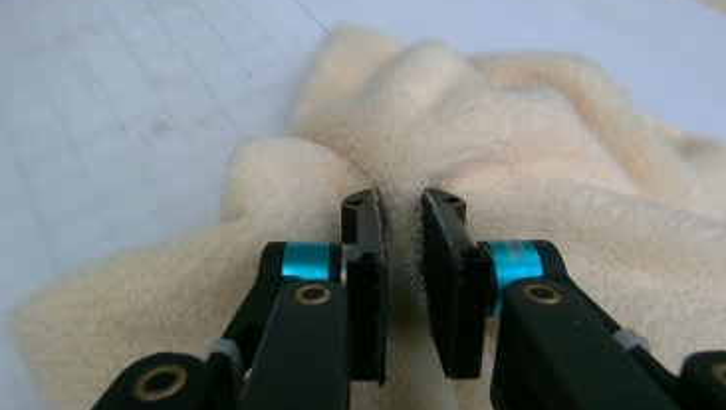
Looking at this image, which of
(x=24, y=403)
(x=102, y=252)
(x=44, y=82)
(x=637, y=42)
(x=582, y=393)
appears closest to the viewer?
(x=582, y=393)

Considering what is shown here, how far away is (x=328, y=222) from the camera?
0.505ft

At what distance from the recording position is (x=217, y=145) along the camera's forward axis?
209 mm

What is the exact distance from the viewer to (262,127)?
0.710ft

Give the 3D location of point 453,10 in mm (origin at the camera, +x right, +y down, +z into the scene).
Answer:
(57, -124, 276)

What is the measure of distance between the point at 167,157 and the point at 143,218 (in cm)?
3.4

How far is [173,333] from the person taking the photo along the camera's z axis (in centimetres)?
13.7

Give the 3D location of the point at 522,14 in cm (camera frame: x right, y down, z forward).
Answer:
(10.2, -12.2, 27.8)

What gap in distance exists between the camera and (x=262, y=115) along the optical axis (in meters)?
0.221

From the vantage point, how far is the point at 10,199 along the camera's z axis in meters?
0.186

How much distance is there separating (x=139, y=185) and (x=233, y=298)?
90 mm

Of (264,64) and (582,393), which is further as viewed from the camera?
(264,64)

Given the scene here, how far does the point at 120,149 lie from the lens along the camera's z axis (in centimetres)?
20.4

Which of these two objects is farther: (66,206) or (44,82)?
(44,82)

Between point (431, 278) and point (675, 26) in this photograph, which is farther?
point (675, 26)

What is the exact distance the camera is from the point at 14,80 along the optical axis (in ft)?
0.739

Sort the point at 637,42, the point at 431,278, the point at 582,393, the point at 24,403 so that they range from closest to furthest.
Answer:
the point at 582,393
the point at 431,278
the point at 24,403
the point at 637,42

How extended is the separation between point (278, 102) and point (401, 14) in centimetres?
10.5

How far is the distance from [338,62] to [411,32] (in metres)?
0.057

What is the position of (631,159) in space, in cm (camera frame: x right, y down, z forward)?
(12.4, -2.1, 20.1)

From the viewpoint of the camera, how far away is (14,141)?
0.668 feet

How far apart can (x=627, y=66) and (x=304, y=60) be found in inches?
7.52

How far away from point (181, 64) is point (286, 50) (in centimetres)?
5.9
